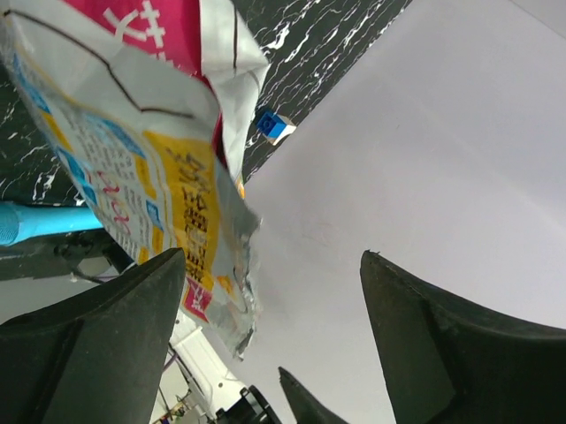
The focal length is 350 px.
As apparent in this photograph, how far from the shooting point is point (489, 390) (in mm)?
62

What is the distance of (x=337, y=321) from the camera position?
2.424ft

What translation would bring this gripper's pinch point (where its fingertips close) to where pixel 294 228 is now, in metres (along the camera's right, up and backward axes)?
(0.043, -0.012, -0.630)

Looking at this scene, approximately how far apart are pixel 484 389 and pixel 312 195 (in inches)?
27.89

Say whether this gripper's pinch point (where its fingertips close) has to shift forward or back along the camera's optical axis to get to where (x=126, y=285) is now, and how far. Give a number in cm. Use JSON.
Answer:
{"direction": "back", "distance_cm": 5.2}

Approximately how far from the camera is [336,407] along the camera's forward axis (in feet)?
2.436

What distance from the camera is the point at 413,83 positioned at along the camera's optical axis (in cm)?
70.0

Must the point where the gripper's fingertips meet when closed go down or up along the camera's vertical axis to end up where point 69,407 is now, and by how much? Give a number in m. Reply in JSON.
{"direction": "down", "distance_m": 0.021}

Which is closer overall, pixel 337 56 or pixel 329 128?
pixel 337 56

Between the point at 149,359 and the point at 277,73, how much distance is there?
0.524 meters

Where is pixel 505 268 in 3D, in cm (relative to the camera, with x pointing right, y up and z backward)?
(42.2, -10.0, -63.1)

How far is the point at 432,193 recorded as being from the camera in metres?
0.684

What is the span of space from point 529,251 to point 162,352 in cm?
70.7

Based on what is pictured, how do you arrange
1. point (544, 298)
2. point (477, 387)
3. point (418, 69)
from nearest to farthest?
point (477, 387) → point (544, 298) → point (418, 69)

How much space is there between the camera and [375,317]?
0.127 metres

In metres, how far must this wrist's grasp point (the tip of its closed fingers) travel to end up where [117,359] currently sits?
0.076

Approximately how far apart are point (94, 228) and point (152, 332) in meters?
0.467

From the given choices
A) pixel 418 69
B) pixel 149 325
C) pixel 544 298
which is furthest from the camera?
pixel 418 69

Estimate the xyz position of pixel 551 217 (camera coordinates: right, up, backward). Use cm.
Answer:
(49.7, -0.5, -61.8)

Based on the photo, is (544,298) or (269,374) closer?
(544,298)

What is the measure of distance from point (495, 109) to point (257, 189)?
0.507m

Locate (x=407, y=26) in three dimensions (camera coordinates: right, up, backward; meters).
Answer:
(0.268, 0.387, -0.702)

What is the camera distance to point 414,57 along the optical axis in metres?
0.701

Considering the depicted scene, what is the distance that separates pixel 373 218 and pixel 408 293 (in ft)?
2.119

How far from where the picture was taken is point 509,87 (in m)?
0.645

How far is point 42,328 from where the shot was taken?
0.207ft

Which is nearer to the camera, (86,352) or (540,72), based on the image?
(86,352)
